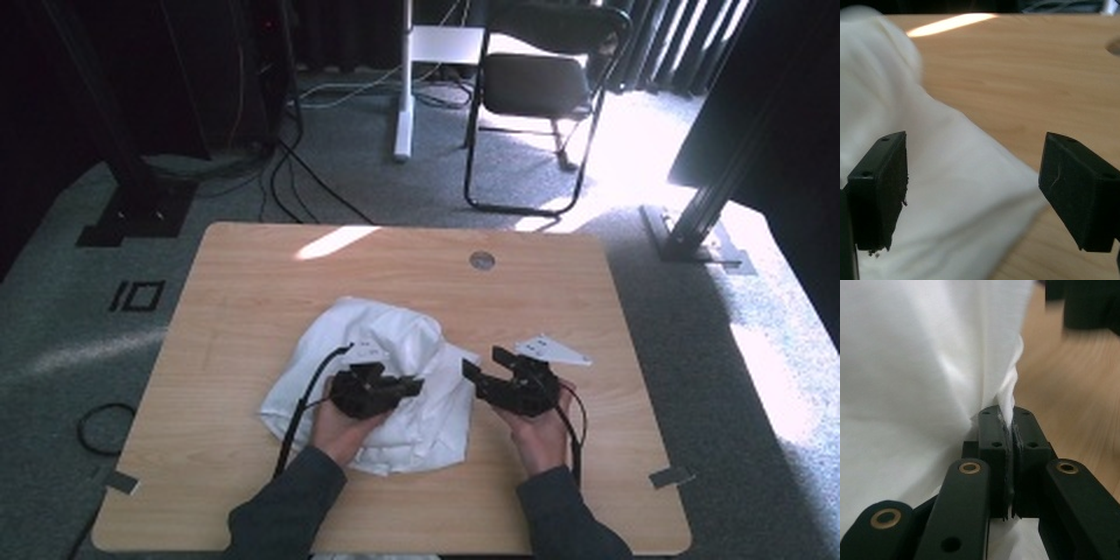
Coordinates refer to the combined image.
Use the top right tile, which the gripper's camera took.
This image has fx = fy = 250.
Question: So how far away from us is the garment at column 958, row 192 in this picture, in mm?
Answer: Close to 205mm.

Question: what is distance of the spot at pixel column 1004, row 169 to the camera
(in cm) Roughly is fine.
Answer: Somewhere near 22cm.

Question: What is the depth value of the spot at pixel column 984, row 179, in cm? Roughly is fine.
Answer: The camera is 21cm from the spot at pixel column 984, row 179.

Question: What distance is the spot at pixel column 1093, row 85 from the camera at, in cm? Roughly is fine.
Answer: The depth is 28cm.

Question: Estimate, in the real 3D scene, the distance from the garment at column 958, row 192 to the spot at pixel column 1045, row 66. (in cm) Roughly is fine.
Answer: About 20cm apart.

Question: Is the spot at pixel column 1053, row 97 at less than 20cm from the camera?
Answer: No.

